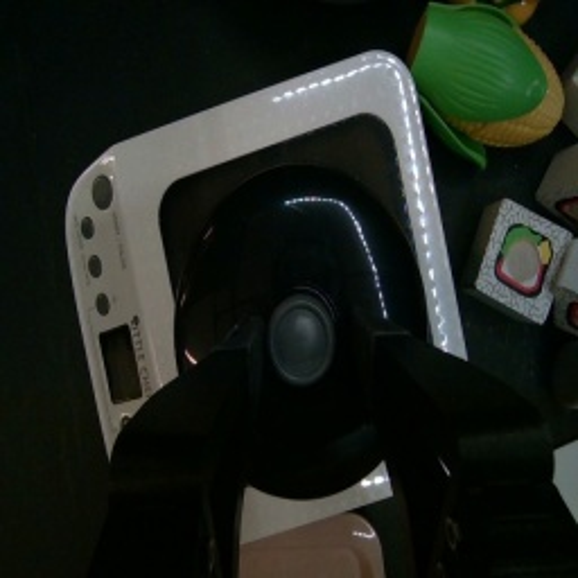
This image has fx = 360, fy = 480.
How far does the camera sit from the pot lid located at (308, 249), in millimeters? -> 146 mm
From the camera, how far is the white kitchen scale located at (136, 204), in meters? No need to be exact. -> 0.16 m
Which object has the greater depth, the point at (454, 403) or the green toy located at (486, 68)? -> the green toy located at (486, 68)
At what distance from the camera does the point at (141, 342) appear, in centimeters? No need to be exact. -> 16 cm
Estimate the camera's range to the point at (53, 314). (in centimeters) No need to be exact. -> 19 cm
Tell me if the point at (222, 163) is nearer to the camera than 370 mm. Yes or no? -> yes
